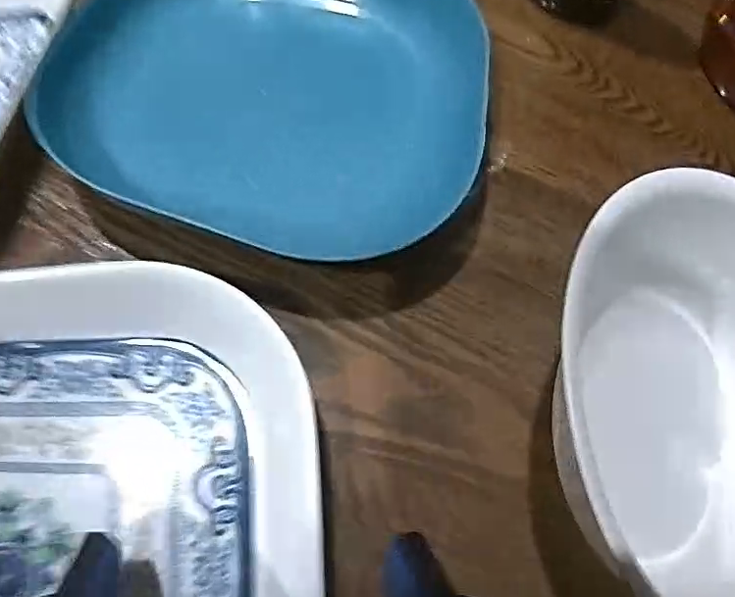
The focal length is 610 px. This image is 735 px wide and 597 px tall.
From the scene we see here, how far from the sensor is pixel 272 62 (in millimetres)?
192

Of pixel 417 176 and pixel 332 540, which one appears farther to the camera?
pixel 417 176

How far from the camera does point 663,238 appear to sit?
150 millimetres

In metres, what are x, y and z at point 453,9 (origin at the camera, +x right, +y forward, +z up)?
(0.032, 0.187, 0.098)

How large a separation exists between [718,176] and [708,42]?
141mm

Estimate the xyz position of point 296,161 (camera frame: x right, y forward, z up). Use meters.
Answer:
(-0.020, 0.176, 0.041)

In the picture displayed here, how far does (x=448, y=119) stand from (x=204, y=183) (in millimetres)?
75

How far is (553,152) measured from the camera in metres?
0.201

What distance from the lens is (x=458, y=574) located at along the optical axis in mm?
137

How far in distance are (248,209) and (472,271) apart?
66mm

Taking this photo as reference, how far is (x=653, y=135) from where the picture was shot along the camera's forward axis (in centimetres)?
21.6

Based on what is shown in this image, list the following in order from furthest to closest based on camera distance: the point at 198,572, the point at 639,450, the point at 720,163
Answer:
1. the point at 720,163
2. the point at 639,450
3. the point at 198,572

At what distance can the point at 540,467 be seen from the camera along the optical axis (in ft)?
0.498

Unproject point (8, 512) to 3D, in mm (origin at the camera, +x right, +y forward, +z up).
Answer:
(-89, 124, -52)

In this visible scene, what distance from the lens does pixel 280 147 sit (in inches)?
7.01

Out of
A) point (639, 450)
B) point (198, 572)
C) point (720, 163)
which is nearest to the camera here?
point (198, 572)

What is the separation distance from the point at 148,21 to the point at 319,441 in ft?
0.507

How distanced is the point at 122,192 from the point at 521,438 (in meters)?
0.127

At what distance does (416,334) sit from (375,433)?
0.097 ft

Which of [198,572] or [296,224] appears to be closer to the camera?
[198,572]

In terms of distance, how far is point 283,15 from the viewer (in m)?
0.200

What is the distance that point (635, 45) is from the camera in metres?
0.242
